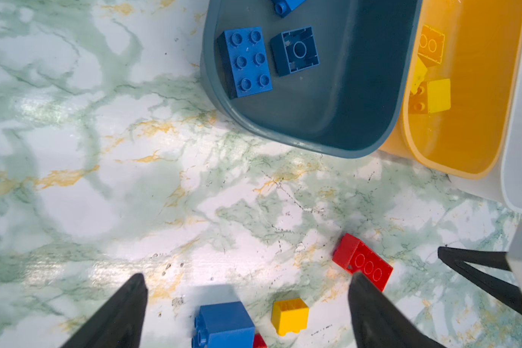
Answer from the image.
If the small red lego at column 355, row 256 is dragged toward the blue brick at column 221, row 341, which side of the small red lego at column 355, row 256 trails, left or right?
Right.
A curtain is raised over the photo from its bottom edge. Which of the small red lego at column 355, row 256 or the blue brick at column 221, row 341 gets covered first?
The blue brick.
Pushing the small red lego at column 355, row 256 from its right side in the image, would it travel toward the middle or the edge of the photo?
The middle.
